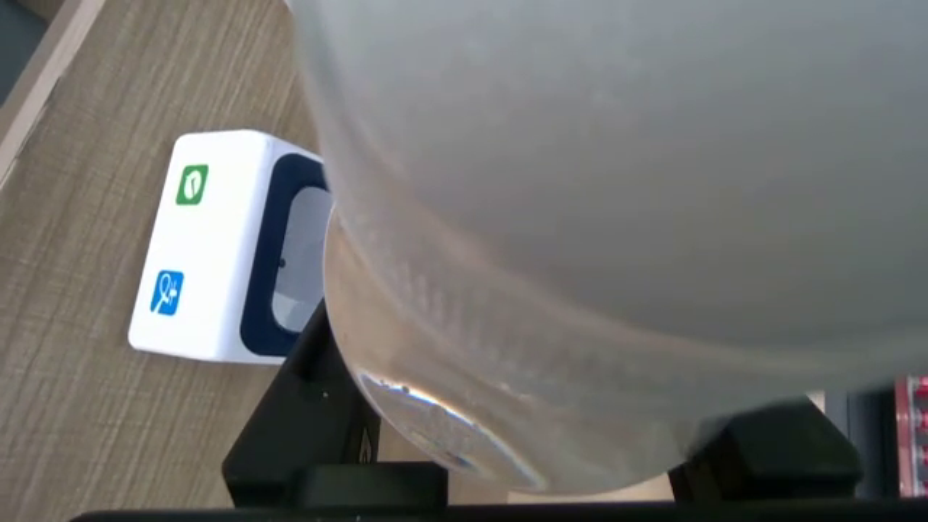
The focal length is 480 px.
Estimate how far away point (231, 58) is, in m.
0.221
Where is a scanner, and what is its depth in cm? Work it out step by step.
Location: (216, 247)
Endpoints: (213, 362), (268, 135)
Size in pixels = √((268 - 213)² + (362 - 135)²) = 234 px
Physical size ≈ 8.7 cm
Depth = focal length × physical size / size in pixels = 480 × 8.7 / 234 = 17.8 cm
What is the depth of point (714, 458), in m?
0.073
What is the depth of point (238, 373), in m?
0.231
